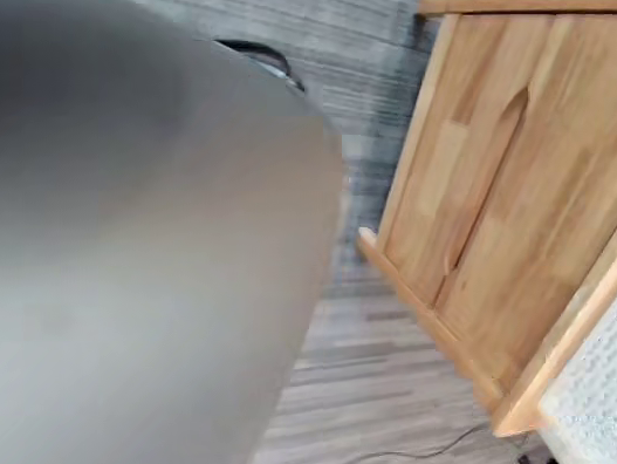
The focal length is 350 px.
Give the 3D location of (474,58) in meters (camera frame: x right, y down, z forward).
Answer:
(0.217, -0.225, 0.463)

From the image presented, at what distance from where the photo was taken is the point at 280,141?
16.5 cm

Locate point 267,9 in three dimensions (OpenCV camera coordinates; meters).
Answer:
(-0.057, -0.318, 0.541)

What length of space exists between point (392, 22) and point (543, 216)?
17.64 inches

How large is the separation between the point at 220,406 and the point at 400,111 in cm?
60.5

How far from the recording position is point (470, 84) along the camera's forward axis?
1.519 ft

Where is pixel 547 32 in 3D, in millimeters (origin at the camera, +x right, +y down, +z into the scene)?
(248, -206, 366)

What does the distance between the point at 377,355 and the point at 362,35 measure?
2.306ft

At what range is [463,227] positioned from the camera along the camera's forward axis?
42.8 centimetres

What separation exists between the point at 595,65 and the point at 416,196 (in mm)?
259

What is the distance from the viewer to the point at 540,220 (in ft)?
1.09

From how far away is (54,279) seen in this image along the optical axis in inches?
3.73

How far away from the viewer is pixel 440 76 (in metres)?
0.52

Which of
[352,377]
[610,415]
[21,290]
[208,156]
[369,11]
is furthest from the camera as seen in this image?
[352,377]

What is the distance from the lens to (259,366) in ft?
0.49

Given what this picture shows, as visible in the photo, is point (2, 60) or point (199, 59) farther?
point (199, 59)

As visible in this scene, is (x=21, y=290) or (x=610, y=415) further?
(x=610, y=415)

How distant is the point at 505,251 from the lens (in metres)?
0.36

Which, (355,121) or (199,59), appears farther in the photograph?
(355,121)

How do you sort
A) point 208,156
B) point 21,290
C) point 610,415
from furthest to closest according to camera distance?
point 610,415, point 208,156, point 21,290

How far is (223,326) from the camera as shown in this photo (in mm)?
127

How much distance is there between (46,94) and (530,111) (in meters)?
0.41

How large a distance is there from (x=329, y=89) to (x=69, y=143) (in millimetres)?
533
